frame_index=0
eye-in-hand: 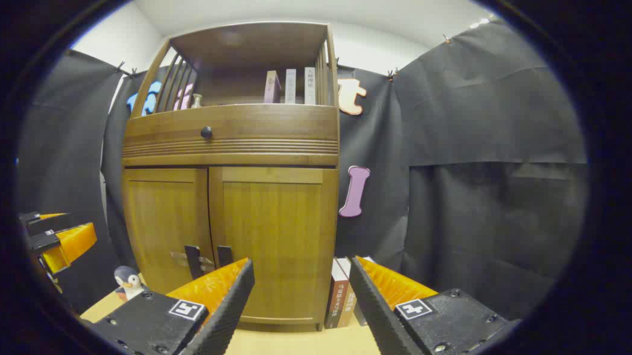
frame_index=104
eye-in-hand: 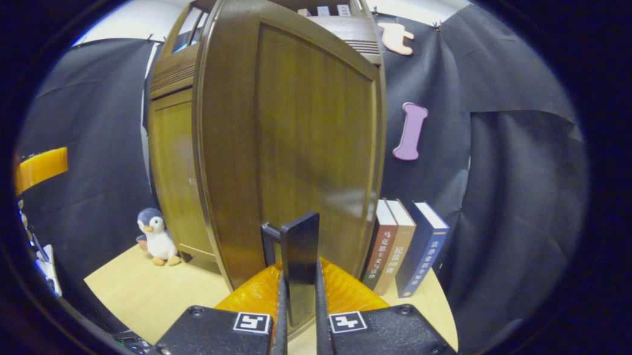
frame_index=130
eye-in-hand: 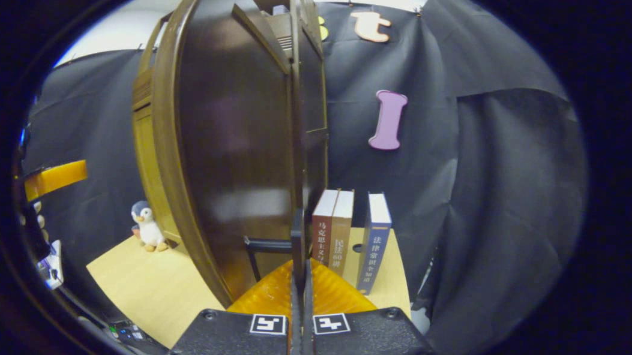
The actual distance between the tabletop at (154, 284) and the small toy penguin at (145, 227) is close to 27.9 centimetres.
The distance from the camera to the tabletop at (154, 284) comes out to 37.0 centimetres.
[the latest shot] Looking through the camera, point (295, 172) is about 33.9 centimetres away.
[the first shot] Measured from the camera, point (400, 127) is 105.1 centimetres away.
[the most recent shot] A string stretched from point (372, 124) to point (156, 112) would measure 81.3 centimetres.
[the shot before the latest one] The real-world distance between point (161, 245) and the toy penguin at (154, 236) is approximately 4.2 centimetres.
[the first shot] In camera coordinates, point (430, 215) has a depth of 83.6 centimetres.
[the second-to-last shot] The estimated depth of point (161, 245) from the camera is 46.5 centimetres.
